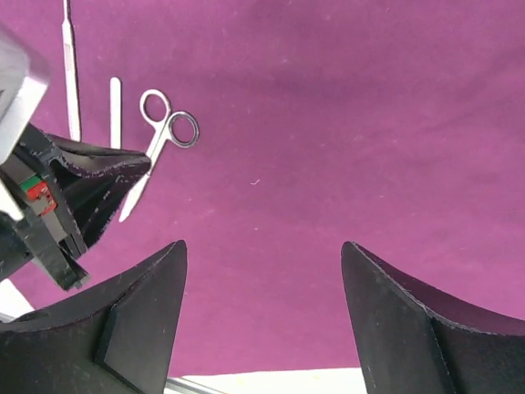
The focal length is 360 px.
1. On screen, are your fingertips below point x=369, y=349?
No
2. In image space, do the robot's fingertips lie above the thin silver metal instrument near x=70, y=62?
No
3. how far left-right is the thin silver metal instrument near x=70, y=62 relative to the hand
Left 15.2 cm
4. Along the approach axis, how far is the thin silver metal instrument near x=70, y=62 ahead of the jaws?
18.2 cm
